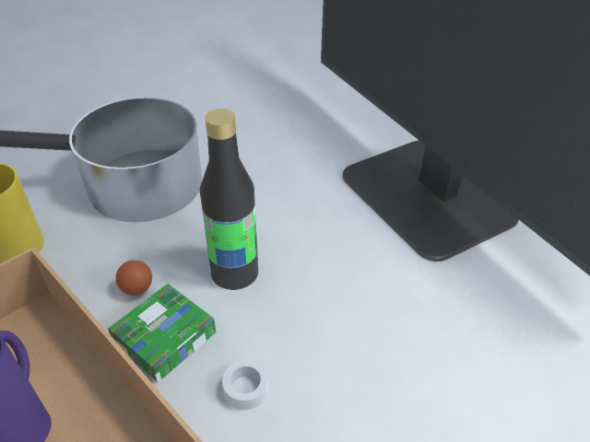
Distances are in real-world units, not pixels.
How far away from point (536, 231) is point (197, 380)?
0.418 m

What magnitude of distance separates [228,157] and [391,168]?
13.85 inches

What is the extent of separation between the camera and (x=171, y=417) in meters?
0.522

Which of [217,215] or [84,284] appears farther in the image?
[84,284]

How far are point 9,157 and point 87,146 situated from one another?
0.521ft

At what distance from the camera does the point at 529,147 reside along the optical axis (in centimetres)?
63.8

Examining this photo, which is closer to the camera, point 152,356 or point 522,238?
point 152,356

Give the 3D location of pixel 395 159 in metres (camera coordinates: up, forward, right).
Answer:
(0.094, 0.892, 0.154)

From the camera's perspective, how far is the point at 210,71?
110.3 cm

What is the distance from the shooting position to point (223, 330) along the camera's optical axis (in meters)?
0.672

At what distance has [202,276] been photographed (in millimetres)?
731

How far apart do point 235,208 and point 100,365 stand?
225 millimetres

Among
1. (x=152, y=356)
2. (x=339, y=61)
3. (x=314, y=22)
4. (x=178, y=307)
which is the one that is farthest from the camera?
(x=314, y=22)

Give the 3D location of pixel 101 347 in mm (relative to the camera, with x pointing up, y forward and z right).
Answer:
(-135, 621, -205)

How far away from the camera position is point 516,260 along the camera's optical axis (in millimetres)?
756

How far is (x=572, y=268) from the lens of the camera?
746 mm

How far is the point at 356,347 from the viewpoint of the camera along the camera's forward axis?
2.153ft
